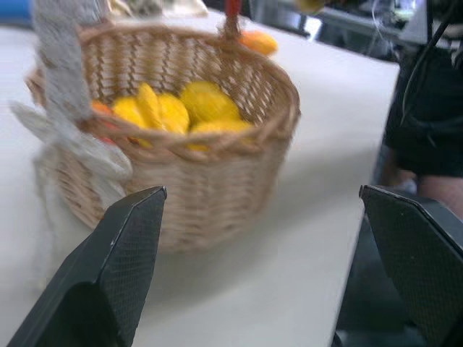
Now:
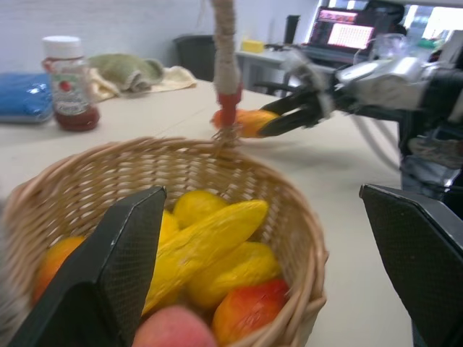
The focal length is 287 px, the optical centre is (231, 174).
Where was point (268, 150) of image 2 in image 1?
hidden
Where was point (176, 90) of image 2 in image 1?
[188, 17]
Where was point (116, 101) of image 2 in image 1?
[129, 20]
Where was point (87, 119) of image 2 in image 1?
hidden
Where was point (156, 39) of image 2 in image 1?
out of view
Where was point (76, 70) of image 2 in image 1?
out of view
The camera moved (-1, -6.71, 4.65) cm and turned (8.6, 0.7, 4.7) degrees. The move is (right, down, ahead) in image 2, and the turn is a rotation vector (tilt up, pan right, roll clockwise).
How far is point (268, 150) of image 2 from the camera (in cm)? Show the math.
Same point in image 1: hidden, so can't triangulate
Depth by eye: about 45.8 cm
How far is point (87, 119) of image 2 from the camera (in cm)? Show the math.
Same point in image 1: hidden, so can't triangulate
Depth by eye: about 46.7 cm
